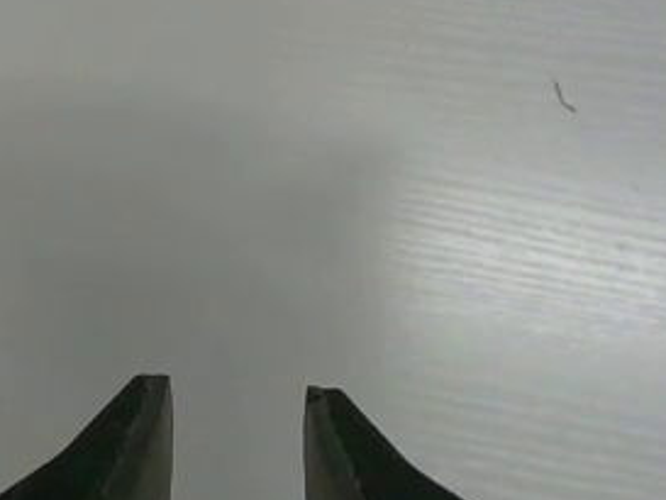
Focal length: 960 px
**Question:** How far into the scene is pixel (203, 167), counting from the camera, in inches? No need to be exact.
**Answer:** About 11 inches.

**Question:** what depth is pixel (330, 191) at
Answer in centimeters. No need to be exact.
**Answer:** About 29 centimeters.

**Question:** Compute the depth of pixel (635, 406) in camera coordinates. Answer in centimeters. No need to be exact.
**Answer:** About 29 centimeters.

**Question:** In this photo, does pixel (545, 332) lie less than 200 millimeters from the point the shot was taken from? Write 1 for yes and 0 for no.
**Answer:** 0

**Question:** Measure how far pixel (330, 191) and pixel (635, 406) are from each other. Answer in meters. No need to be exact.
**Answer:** About 0.11 meters.

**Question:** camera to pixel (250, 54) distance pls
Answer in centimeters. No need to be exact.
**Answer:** About 29 centimeters.

